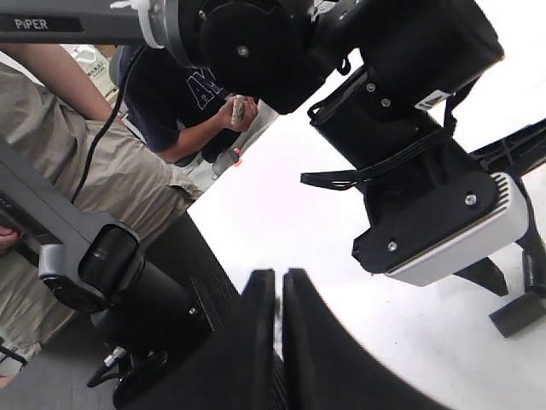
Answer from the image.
Question: How far away does the spot at (408, 49) sit from the point where this was shot in mm?
Answer: 196

Question: Tell me if the spot at (258, 120) is nearer to the camera than 2400 mm.
Answer: Yes

Question: How far away does the spot at (178, 143) sit from the point where this was shot in mm?
Answer: 1189

Question: Taking depth into account, what's the distance between the spot at (258, 120) and the spot at (141, 126) in mm?
Answer: 327

Question: Which object has the greater depth, the spot at (375, 37) or the spot at (249, 248)?
Answer: spot at (249, 248)

Question: Is the spot at (242, 375) or is the spot at (141, 126) the farther one from the camera?
Answer: spot at (141, 126)

